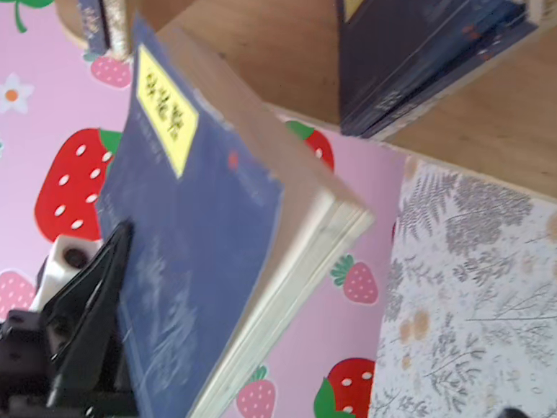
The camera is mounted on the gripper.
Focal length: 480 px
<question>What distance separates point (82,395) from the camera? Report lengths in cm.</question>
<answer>About 26.1 cm.</answer>
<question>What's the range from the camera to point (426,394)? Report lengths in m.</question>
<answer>About 0.623 m.</answer>
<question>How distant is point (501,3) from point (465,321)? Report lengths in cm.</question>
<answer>About 42.8 cm.</answer>
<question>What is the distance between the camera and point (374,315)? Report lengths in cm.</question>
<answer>About 84.5 cm.</answer>
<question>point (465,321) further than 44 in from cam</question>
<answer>No.</answer>
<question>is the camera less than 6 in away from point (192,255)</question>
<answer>No.</answer>
